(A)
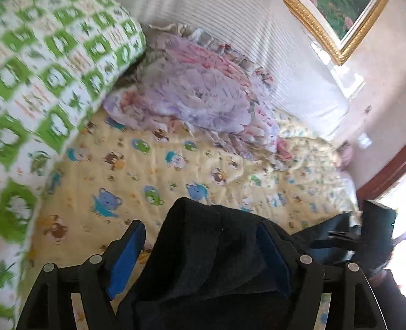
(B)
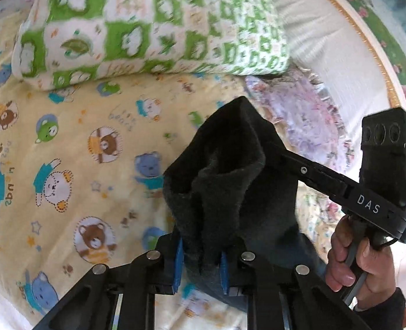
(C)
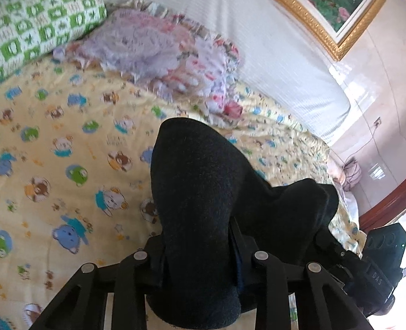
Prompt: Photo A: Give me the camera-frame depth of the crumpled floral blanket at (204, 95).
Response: 32.4 cm.

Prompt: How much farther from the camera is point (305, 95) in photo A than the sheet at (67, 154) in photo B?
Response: 51.1 cm.

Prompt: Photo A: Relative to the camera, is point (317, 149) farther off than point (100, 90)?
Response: Yes.

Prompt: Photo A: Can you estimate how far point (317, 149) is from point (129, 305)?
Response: 89.8 cm.

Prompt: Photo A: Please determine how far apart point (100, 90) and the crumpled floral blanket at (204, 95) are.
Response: 18.8 cm.

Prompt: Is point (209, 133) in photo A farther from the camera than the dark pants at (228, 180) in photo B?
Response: Yes.

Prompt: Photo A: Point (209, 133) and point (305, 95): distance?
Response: 54.9 cm.

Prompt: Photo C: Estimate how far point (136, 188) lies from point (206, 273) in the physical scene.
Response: 14.0 cm.

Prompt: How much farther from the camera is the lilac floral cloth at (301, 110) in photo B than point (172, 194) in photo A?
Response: 15.7 cm.

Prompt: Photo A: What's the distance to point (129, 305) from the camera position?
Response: 10.8 cm.

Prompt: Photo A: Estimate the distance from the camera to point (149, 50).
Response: 31.2 cm.

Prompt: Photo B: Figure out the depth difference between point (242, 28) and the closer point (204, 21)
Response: 7.8 cm.

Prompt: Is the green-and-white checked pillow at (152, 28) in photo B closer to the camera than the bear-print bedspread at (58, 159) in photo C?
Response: Yes.

